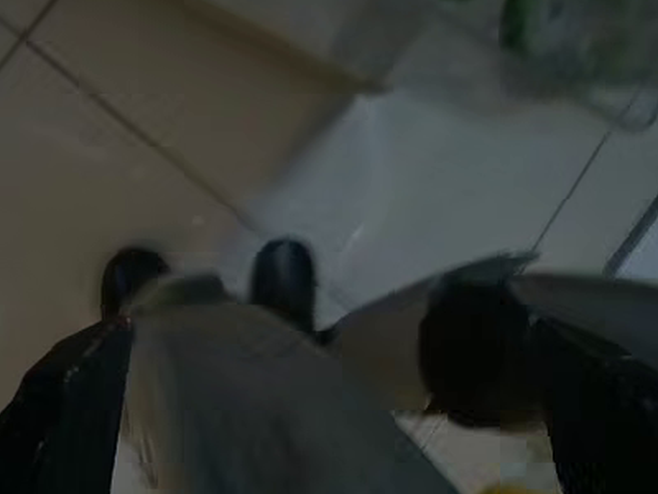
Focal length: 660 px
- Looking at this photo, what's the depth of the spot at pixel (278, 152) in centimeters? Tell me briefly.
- 64.8 centimetres, roughly.
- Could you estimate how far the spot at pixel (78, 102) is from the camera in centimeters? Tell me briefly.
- 56.6 centimetres or so.
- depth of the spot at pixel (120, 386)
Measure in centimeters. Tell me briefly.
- Close to 10.6 centimetres.
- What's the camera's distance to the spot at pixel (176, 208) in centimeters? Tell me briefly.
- Roughly 60.7 centimetres.
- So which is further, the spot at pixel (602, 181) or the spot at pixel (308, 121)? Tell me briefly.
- That's the spot at pixel (602, 181).
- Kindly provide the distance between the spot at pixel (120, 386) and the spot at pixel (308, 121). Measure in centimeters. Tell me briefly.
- It's about 57.2 centimetres.
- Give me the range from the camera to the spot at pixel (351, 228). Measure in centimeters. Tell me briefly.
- Roughly 69.1 centimetres from the viewpoint.
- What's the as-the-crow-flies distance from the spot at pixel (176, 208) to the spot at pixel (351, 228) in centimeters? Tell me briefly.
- It comes to 18.5 centimetres.
